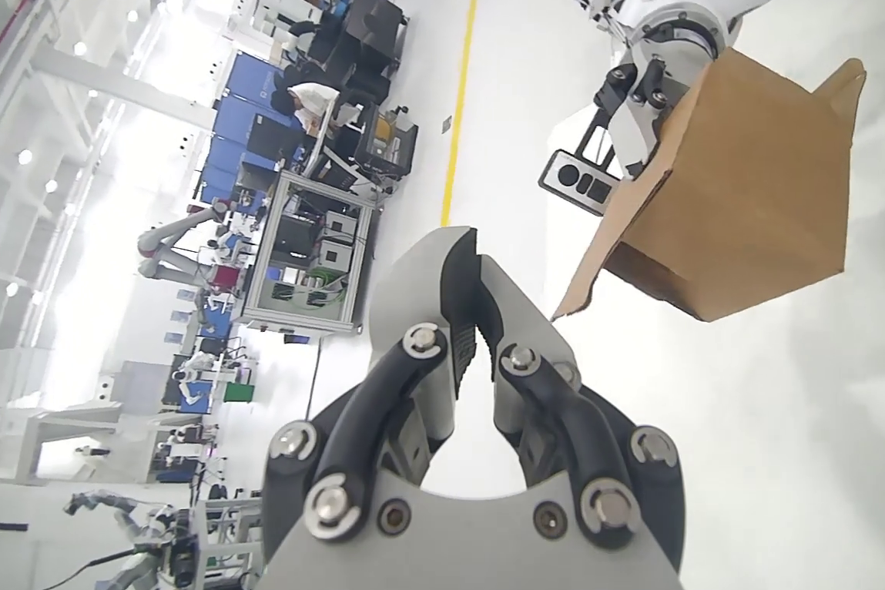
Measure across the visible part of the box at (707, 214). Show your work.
Real span ≈ 13.8 cm
Opposite edges: (699, 318), (721, 56)
Apparent span = √((721 − 699)² + (318 − 56)²) = 263 px
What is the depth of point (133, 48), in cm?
618.2
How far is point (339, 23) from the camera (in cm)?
397.1
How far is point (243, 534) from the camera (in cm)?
310.6
